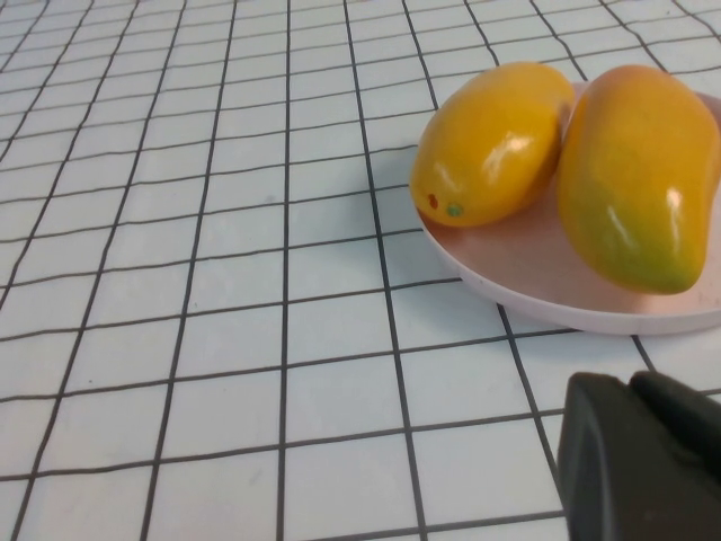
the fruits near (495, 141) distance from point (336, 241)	9.6 centimeters.
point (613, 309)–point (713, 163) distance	7.1 centimeters.
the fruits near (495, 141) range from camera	29.9 centimeters.
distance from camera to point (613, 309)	28.8 centimeters.
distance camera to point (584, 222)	27.7 centimeters.
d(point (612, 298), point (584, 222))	3.8 centimeters.
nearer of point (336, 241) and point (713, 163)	Point (713, 163).
